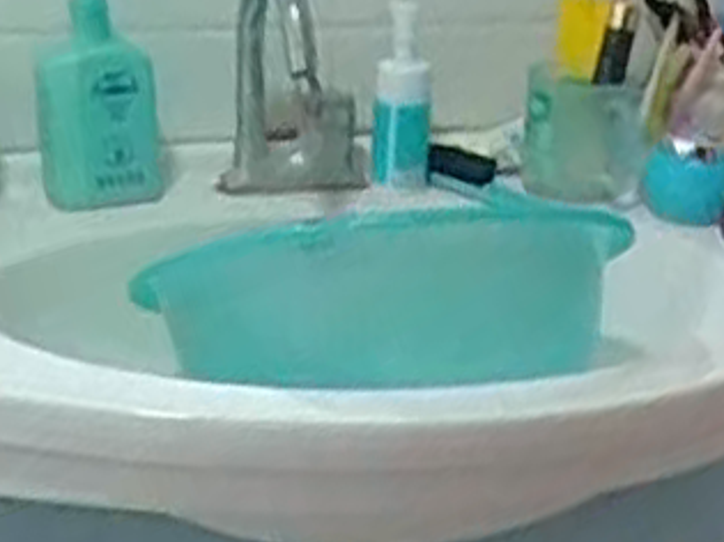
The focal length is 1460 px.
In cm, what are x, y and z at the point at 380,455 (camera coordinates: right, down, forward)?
(1.1, 10.8, 84.8)

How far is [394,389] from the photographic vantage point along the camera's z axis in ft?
2.94

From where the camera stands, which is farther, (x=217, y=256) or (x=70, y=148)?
(x=70, y=148)

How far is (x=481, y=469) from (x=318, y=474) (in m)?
0.10

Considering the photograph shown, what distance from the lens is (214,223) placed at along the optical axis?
3.863ft

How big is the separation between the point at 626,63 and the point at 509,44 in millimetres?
107

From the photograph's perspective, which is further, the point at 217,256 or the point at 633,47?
the point at 633,47

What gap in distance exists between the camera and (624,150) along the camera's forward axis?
120.1cm

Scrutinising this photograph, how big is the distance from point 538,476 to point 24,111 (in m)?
0.50

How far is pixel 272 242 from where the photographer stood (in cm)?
87.0

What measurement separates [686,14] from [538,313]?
1.505ft

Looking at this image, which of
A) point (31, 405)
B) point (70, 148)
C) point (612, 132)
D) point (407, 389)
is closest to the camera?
point (31, 405)

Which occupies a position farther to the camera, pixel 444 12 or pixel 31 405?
pixel 444 12

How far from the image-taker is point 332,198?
1180 mm

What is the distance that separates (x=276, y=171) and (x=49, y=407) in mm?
437

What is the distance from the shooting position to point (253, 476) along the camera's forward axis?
2.740 feet

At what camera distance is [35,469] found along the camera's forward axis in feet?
2.77

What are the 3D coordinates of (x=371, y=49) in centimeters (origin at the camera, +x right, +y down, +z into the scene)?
(0.7, -17.9, 118.7)

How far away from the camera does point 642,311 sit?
108.6 centimetres

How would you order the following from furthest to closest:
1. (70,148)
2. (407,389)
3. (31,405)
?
(70,148) → (407,389) → (31,405)

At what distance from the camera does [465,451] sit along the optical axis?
86.4cm

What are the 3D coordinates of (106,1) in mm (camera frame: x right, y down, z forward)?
(-192, -203, 1101)

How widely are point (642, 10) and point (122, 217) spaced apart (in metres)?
0.46
